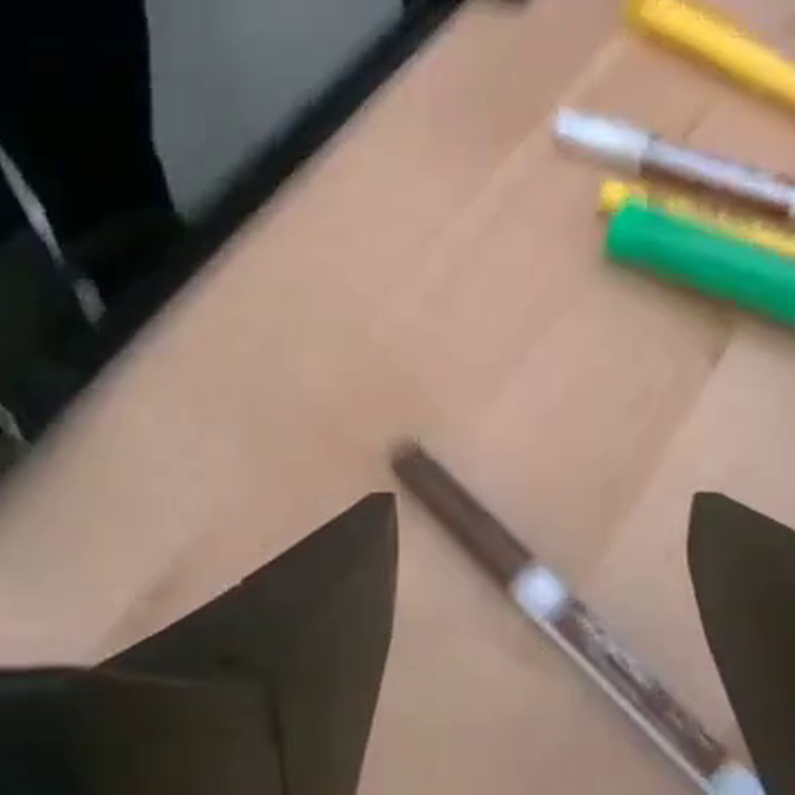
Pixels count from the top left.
1. Suppose the brown marker located at x=555, y=612 gets bumped rightward in the photo. Does that move it toward the centre?
No.
2. A puck slides from the brown marker located at x=555, y=612 horizontally toward the left border of the image. Will it go over the image's central vertical line?
Yes.
